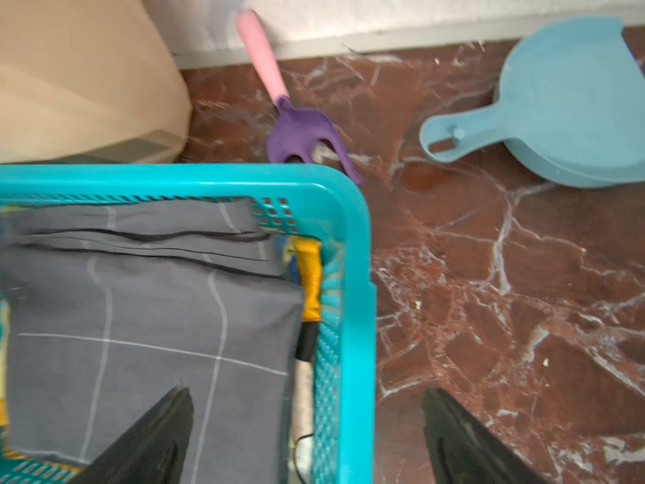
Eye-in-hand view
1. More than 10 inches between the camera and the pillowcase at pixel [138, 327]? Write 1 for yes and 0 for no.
0
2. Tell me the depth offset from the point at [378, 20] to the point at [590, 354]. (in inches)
-3.3
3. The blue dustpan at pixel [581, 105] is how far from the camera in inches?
9.7
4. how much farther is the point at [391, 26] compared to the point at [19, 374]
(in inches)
4.3
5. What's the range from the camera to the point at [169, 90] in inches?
9.9
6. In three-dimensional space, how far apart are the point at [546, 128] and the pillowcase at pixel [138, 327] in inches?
14.5
